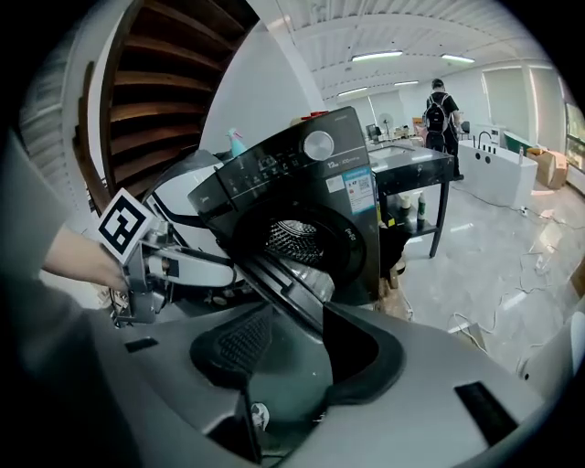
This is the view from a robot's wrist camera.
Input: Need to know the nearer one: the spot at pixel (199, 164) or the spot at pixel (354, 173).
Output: The spot at pixel (354, 173).
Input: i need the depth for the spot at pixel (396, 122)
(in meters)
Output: Around 4.119 meters.
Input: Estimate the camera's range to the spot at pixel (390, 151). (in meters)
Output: Around 0.929 meters.
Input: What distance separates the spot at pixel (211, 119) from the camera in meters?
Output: Around 1.262 meters.
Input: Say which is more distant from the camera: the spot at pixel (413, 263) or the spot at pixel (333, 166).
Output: The spot at pixel (413, 263).
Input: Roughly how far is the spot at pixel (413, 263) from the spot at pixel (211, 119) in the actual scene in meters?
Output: Around 2.697 meters.
